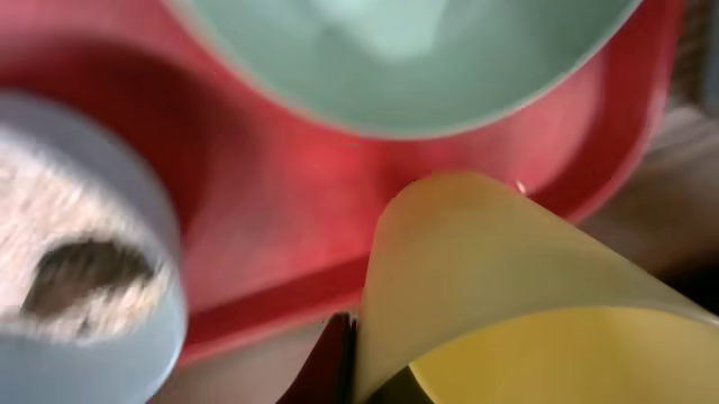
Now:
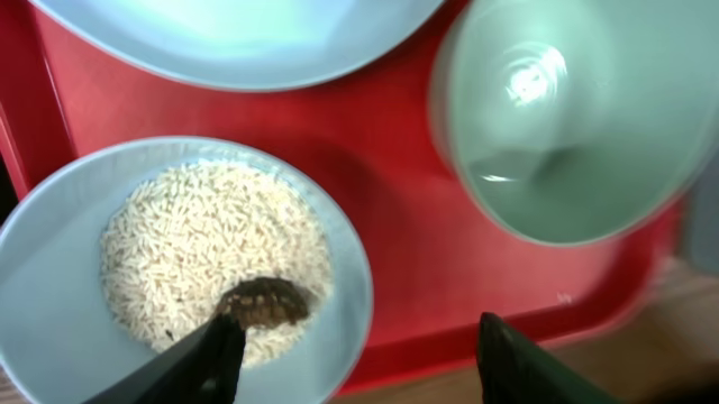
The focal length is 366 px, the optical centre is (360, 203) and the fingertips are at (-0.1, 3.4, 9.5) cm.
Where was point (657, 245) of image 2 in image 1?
[659, 93]
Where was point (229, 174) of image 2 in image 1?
out of view
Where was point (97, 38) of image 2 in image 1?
out of view
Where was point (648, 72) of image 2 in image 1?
out of view
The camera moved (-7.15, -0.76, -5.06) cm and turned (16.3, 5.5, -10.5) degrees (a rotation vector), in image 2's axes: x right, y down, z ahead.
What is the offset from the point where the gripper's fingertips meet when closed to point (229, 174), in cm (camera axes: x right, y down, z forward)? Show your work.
Same point in image 1: out of view, so can't triangulate
Estimated depth ~ 15.0 cm
Right of the camera = (x - centre x) * depth / focal length = (229 - 360) * 15.0 / 366 = -5.4 cm
Down from the camera = (y - centre y) * depth / focal length = (174 - 203) * 15.0 / 366 = -1.2 cm
From the fingertips = (right, down, depth) - fingertips = (-5.4, -1.2, 15.0) - (-0.1, 3.4, 9.5) = (-5.3, -4.6, 5.5) cm
Between the fingers? no
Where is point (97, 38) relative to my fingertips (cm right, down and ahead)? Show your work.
Same point in image 1: out of view, so can't triangulate
Estimated depth ~ 12.4 cm
Right of the camera ~ -9.1 cm
Down from the camera ~ -5.7 cm
From the fingertips = (right, down, depth) - fingertips = (-9.1, -5.7, 12.4) - (-0.1, 3.4, 9.5) = (-9.0, -9.1, 2.9) cm
Between the fingers? no
